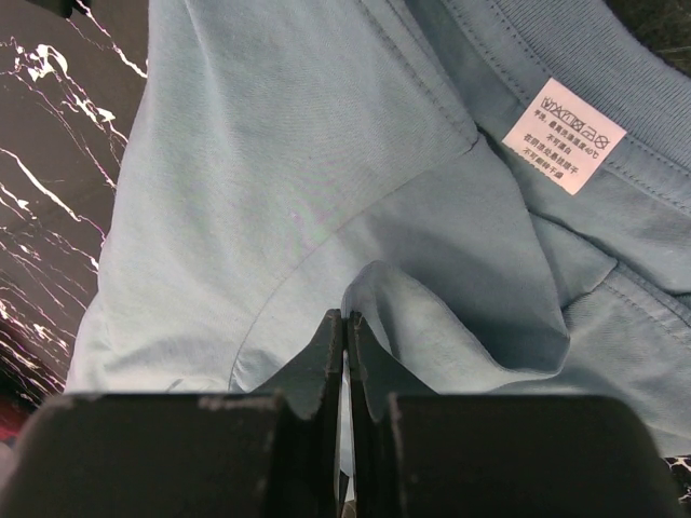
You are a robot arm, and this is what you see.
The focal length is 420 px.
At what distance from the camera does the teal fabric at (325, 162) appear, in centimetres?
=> 15.2 centimetres
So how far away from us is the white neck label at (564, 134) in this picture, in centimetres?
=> 11.1 centimetres
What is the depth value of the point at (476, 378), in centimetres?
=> 18.3 centimetres
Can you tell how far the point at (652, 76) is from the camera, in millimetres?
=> 106 millimetres
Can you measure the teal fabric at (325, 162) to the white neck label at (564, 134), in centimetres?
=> 7.7 centimetres
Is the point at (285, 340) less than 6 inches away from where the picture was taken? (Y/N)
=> N
